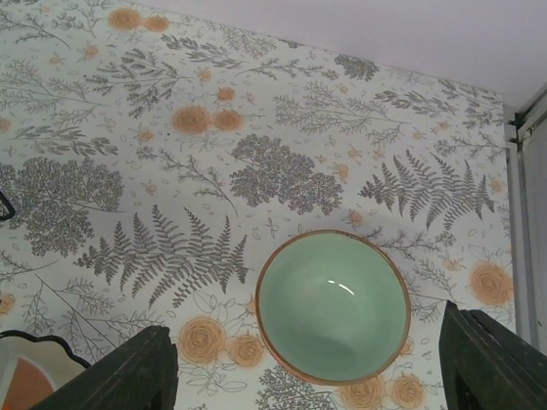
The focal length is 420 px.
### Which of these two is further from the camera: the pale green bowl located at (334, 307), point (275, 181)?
That's point (275, 181).

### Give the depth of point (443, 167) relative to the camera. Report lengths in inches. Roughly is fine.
19 in, roughly.

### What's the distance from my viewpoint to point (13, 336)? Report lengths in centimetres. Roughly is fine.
Its depth is about 32 cm.

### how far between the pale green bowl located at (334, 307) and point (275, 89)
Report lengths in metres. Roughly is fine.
roughly 0.28 m

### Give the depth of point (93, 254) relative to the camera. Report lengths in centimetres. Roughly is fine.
That's 40 cm.

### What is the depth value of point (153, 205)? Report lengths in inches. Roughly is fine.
17 in or so.

